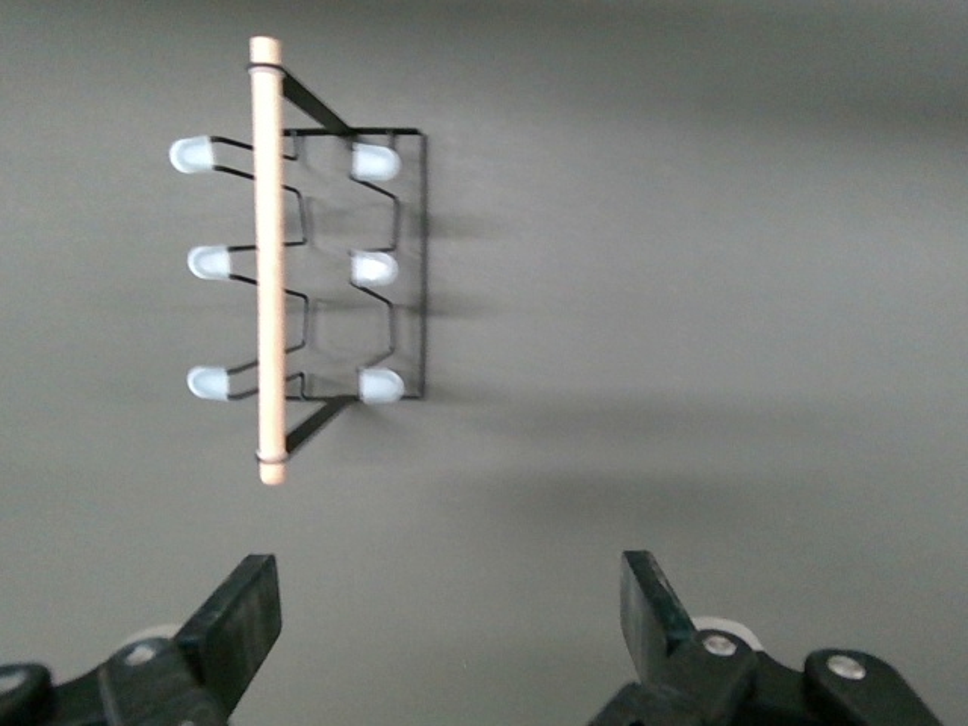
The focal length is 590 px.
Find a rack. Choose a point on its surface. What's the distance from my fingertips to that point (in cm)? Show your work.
Where the fingertips would meet: pixel (451, 591), depth ≈ 16.4 cm
Rack: pixel (363, 265), depth ≈ 35.5 cm
Forward = object depth - fingertip depth = 35.5 - 16.4 = 19.1 cm
Right of the fingertips ≈ -6.5 cm
Down from the fingertips ≈ -12.5 cm
Straight-line distance = √(forward² + right² + down²) = √(19.1² + (-6.5)² + (-12.5)²) = 23.7 cm
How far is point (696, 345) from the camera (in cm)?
51.2
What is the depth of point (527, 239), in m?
0.50
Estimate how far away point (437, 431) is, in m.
0.53
